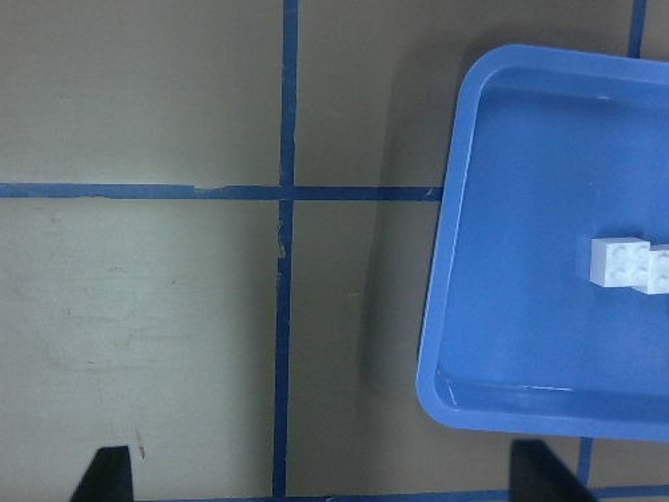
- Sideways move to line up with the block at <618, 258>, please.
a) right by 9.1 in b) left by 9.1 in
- a
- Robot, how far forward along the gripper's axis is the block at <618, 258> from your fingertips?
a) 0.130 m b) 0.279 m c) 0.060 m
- b
